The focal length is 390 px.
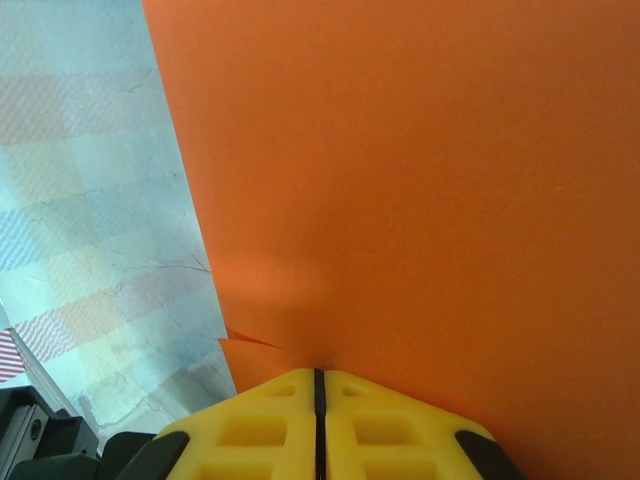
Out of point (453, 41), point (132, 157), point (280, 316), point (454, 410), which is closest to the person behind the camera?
point (453, 41)

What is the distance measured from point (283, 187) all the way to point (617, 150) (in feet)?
0.166

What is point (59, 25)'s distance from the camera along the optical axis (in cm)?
12.5

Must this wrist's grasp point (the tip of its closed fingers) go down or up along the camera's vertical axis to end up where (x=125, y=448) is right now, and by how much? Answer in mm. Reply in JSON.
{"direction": "down", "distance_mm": 24}

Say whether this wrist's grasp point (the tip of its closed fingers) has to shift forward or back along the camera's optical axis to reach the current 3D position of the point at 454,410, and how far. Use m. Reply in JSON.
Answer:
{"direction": "back", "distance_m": 0.025}

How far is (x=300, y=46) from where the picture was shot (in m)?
0.061

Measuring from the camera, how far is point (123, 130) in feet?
0.396

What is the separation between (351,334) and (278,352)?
25 millimetres

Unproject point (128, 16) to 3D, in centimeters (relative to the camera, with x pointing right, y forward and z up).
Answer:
(-4.7, 9.8, 5.6)

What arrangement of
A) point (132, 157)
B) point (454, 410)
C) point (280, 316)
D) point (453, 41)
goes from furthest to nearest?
point (132, 157) > point (280, 316) > point (454, 410) > point (453, 41)

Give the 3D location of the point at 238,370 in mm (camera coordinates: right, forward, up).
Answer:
(-21, 110, -36)

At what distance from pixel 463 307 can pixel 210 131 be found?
58 mm

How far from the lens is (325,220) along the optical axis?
71 mm

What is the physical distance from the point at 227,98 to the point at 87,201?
12.0 centimetres

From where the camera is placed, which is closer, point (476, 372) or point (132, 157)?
point (476, 372)

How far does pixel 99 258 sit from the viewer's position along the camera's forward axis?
0.582ft

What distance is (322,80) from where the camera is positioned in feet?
0.199

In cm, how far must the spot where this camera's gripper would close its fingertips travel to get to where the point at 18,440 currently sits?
9.2

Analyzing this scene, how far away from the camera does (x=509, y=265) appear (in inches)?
2.08

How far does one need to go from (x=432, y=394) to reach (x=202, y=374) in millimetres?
99

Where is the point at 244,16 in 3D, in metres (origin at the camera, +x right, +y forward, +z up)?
(-0.012, 0.065, 0.037)

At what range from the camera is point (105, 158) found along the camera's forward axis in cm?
13.6

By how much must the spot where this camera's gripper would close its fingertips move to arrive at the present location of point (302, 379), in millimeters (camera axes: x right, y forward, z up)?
(-4, -11, 6)

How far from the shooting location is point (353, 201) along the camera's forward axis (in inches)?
2.59

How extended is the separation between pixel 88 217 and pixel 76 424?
8.3 cm

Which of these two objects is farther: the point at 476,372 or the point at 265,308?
the point at 265,308

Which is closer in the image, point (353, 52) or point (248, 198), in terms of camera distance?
point (353, 52)
